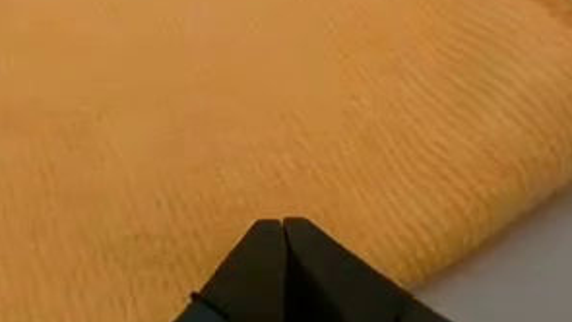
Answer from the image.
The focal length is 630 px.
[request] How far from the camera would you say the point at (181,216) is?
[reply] about 11.5 cm
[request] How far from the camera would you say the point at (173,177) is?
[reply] about 12.0 cm
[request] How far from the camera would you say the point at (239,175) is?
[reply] about 12.0 cm
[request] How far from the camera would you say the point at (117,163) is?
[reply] about 12.1 cm
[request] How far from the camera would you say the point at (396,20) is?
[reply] about 14.3 cm
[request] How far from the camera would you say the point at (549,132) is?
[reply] about 12.3 cm
